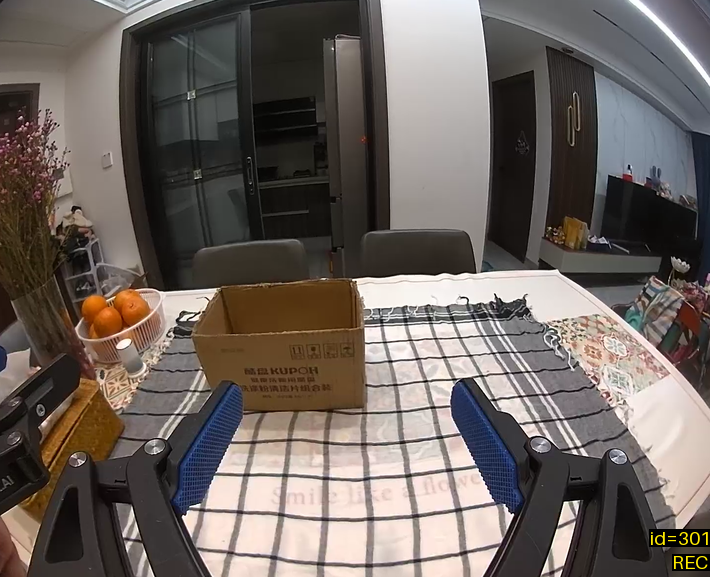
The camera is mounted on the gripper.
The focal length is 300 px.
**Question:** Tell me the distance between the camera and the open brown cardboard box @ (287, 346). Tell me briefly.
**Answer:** The depth is 0.37 metres.

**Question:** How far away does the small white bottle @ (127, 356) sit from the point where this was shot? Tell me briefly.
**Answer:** 0.46 metres.

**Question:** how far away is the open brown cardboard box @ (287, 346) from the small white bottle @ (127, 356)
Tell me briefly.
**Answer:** I'd say 0.37 metres.

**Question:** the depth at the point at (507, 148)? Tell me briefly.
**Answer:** 3.01 metres or so.

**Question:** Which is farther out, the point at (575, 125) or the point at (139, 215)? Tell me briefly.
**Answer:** The point at (575, 125) is deeper.

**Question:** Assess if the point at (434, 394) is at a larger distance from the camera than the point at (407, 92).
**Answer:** no

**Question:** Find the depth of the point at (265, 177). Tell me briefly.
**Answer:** Somewhere near 3.43 metres.

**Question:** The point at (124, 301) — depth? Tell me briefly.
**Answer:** About 0.54 metres from the camera.

